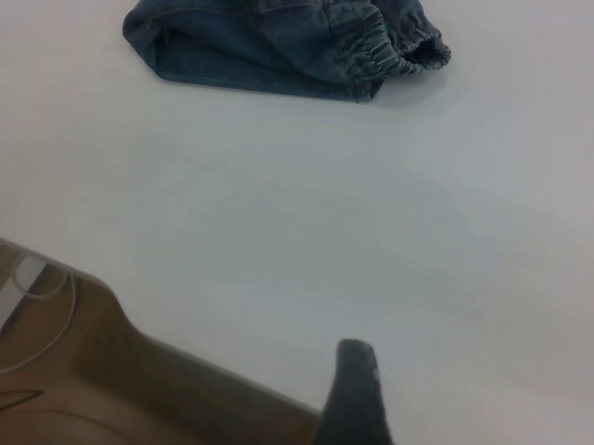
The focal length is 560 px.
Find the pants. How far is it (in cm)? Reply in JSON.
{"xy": [278, 45], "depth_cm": 48.8}
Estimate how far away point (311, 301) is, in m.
0.422
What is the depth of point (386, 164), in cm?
47.8
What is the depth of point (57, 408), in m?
1.280
